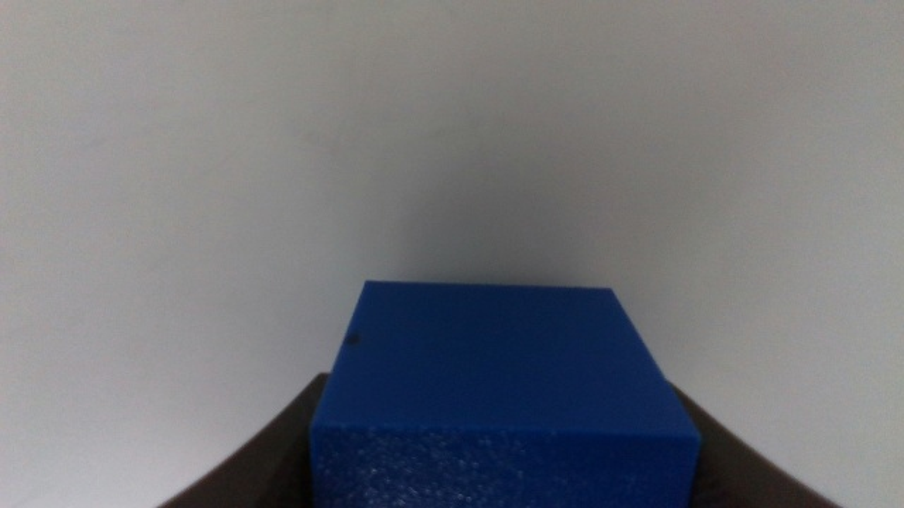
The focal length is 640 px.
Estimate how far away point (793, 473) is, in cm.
16.0
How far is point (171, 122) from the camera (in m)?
0.134
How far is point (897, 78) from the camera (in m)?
0.131
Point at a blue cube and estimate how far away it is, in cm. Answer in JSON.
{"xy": [500, 404], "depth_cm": 9.3}
